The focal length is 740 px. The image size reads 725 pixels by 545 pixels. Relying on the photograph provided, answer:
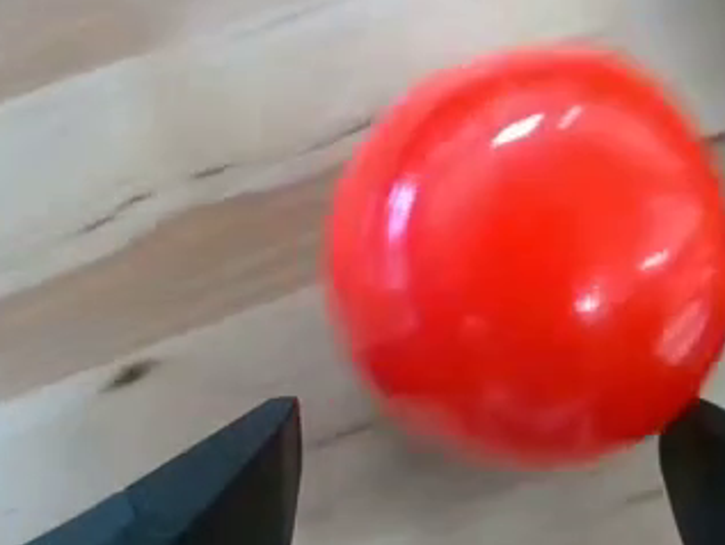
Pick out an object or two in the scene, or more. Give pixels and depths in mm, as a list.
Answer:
- glossy red ball (538,250): 82 mm

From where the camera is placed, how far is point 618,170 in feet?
0.274

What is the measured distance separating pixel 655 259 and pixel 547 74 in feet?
0.084

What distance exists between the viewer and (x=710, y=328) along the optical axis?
8.5cm

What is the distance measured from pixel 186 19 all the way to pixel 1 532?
0.090 metres

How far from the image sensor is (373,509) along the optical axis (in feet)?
0.413

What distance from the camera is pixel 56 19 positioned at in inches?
4.90

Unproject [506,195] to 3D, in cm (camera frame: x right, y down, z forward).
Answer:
(1.6, -0.9, 8.4)

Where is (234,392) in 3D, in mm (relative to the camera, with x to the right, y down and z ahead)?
(-21, 20, 125)

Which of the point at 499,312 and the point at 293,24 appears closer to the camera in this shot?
the point at 499,312

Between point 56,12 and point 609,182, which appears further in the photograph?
point 56,12

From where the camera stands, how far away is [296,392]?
0.412 feet

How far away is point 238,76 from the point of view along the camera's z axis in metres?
0.125

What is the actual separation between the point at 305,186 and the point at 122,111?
3.2 centimetres

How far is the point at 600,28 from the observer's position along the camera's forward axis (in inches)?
4.93

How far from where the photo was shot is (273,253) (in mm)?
125
